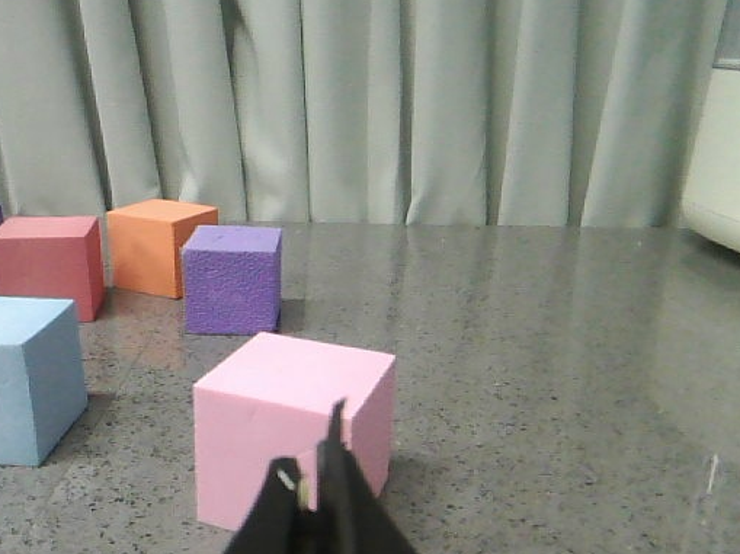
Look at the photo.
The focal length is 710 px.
Input: Range to the pink cube located at 292,429?
Output: 251mm
Input: am I lined up on the pink cube located at 292,429 to within 30mm
Output: nope
